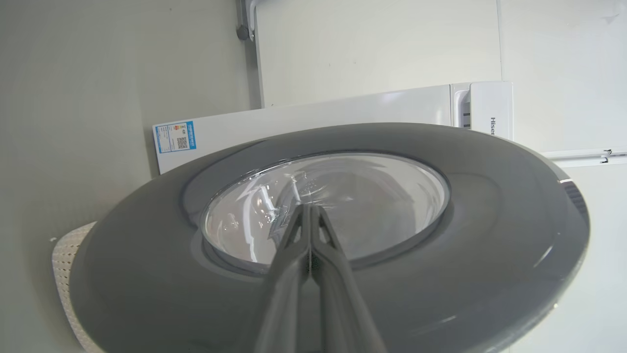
For this image, determine the depth of the washing machine located at 318,115.
Options: 94 cm | 45 cm
=> 45 cm
How far is pixel 489,124 located from the washing machine located at 318,115?
Options: 20 cm | 30 cm | 44 cm
=> 30 cm
What's the front-to-back distance from pixel 275,131 to pixel 549,142, relative to the camera?
Options: 48 cm | 97 cm | 24 cm | 12 cm
=> 24 cm
Is pixel 379,115 more than 18 cm from where the picture was taken?
Options: Yes | No
=> Yes
Of pixel 245,123 and pixel 489,124, is the latter farther from the camera?
Options: Yes | No
=> No
Can you tell how far pixel 576,150 is from the camera?
Options: 271 cm | 72 cm | 140 cm
=> 72 cm
Camera distance of pixel 569,142?
Options: 144 cm | 72 cm
=> 72 cm
